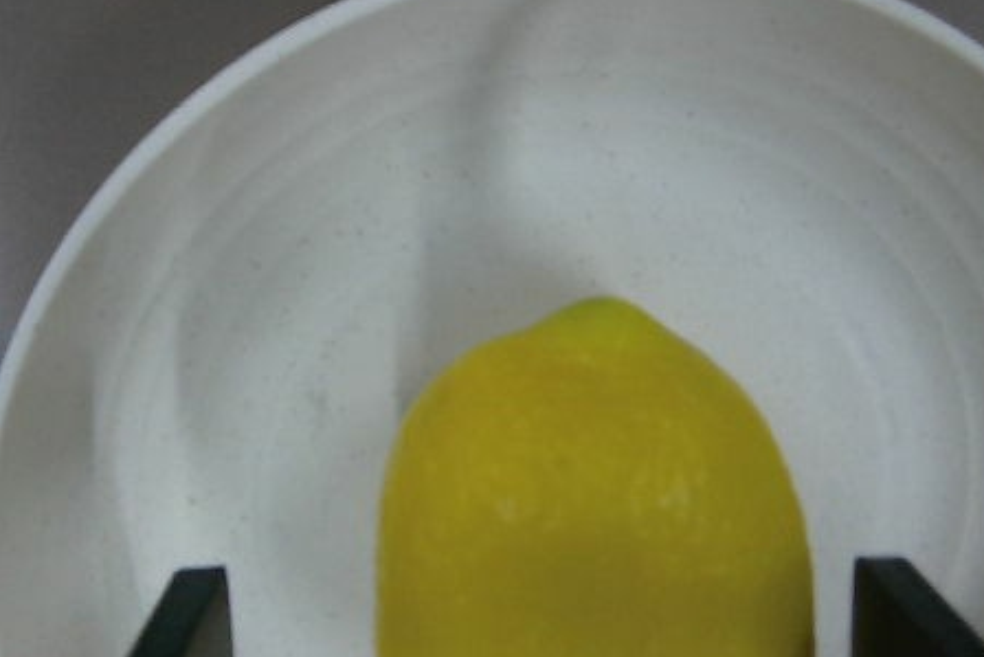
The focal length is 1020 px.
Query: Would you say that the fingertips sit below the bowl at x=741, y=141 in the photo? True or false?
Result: true
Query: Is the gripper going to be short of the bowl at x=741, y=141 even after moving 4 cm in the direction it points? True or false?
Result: false
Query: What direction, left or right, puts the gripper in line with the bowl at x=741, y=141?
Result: right
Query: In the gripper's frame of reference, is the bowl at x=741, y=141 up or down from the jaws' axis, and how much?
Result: 6.9 cm up
